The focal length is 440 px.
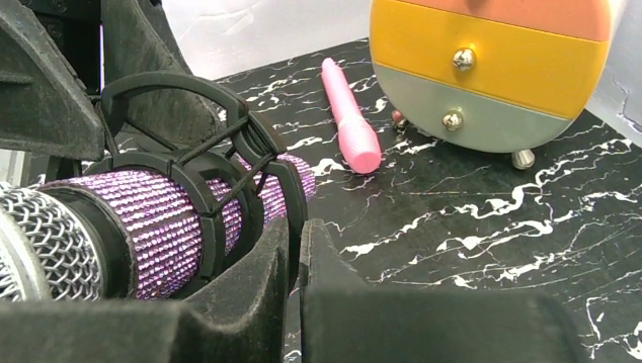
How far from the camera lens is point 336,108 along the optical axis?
56.1 centimetres

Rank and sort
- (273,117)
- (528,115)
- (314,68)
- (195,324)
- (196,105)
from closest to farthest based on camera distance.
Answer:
(195,324), (196,105), (528,115), (273,117), (314,68)

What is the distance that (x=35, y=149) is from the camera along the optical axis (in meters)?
0.148

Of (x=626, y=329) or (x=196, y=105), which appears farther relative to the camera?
(x=626, y=329)

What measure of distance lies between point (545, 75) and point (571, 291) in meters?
0.197

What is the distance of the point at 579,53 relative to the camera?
0.367m

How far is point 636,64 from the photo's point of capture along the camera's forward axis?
51.0 cm

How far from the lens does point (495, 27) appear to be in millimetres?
392

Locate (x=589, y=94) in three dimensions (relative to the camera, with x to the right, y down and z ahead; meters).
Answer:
(0.240, -0.078, 0.388)

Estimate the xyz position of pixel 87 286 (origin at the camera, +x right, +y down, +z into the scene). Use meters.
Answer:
(-0.057, 0.026, 0.107)

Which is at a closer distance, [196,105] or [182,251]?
[182,251]

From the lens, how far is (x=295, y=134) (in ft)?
1.889

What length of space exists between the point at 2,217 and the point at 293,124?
0.498 metres

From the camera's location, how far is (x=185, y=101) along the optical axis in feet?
0.603

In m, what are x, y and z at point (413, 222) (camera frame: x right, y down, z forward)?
(0.097, 0.043, 0.462)

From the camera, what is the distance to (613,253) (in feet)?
1.369

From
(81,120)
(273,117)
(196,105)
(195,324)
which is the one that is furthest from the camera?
(273,117)

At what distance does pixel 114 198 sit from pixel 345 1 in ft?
2.197

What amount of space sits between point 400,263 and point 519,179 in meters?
0.178

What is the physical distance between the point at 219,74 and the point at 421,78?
35.6cm

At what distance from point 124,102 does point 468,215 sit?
1.209 feet

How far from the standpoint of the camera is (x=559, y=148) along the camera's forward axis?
51.9 centimetres
